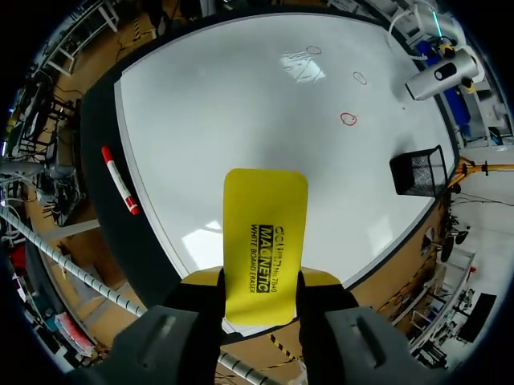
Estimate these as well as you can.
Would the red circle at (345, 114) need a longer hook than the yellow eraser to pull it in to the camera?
yes
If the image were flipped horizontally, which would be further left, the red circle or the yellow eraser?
the red circle
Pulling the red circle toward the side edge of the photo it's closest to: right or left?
right
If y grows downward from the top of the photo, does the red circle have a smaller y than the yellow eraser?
yes
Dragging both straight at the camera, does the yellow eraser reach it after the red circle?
no
